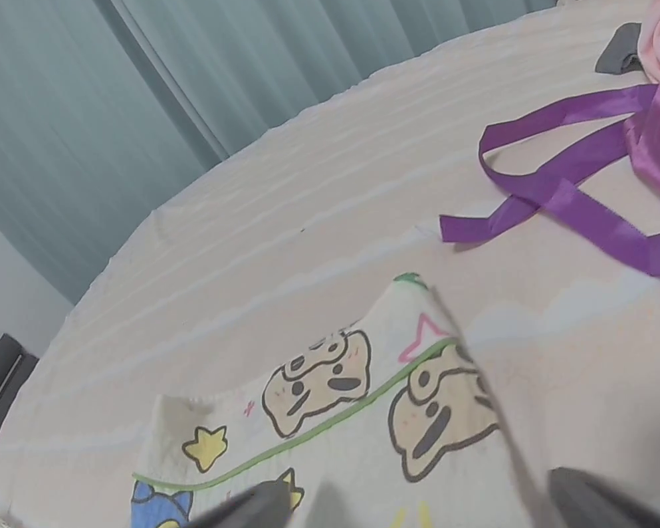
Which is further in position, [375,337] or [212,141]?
[212,141]

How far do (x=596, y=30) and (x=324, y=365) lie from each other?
0.53m

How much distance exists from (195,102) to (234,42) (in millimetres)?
274

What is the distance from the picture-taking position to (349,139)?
0.42 meters

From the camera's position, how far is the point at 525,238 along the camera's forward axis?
128mm

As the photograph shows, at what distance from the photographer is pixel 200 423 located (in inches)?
5.81

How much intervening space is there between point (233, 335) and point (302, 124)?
0.64m

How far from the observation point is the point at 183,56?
117.6cm

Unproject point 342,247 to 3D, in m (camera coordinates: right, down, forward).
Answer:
(0.007, -0.010, 0.210)

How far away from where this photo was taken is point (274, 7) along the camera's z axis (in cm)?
105.1

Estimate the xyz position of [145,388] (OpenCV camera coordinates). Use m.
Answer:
(-0.137, 0.085, 0.232)

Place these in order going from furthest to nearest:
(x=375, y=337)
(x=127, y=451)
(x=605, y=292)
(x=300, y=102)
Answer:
(x=300, y=102) → (x=127, y=451) → (x=375, y=337) → (x=605, y=292)

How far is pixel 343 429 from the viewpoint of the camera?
10.4 centimetres

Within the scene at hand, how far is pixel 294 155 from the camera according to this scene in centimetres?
51.7

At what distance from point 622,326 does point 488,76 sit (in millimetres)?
380

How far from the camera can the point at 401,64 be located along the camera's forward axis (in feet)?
2.50

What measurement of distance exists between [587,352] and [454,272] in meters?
0.07

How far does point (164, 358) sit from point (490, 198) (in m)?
0.25

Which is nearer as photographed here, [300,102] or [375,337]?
[375,337]

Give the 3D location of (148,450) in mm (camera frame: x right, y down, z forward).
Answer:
(-81, 75, 129)

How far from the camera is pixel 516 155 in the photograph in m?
0.17

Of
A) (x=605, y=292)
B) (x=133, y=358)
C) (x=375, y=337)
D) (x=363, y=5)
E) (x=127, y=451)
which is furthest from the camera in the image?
(x=363, y=5)
